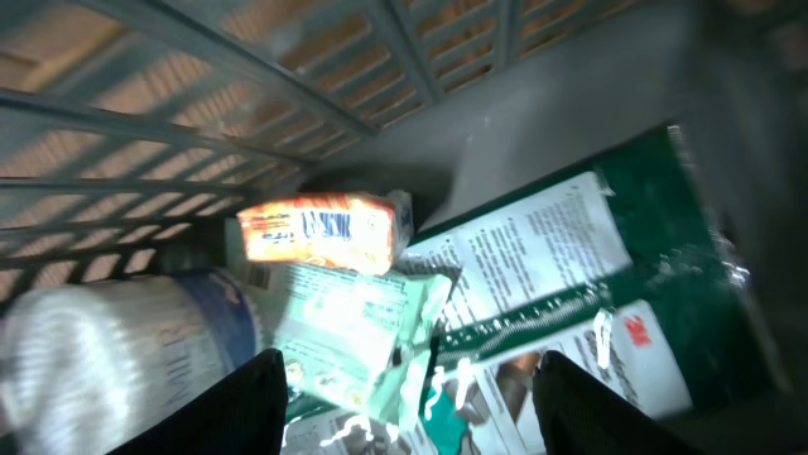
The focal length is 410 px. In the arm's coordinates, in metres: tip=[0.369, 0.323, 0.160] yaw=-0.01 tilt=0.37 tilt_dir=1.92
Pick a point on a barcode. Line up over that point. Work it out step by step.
Barcode: pixel (326, 225)
Going straight down, the gripper lands at: (437, 265)
Gap right in the image ≈ -0.047 m
Gap up in the image ≈ 0.025 m
Image right, in the arm's axes = (cos(yaw), sin(yaw)) = (cos(-0.01), sin(-0.01)) = (1.000, -0.010)
Image up, in the arm's axes = (-sin(yaw), cos(yaw)) = (0.010, 1.000)
Move = gap right * image right + gap up * image up = -0.047 * (1.000, -0.010) + 0.025 * (0.010, 1.000) = (-0.047, 0.025) m
New position = tip + move = (0.369, 0.323) + (-0.047, 0.025) = (0.322, 0.348) m
Length of the move = sqrt((-0.047)^2 + 0.025^2) = 0.053 m
Already lined up (within 0.02 m)? 0.053 >= 0.02, so no
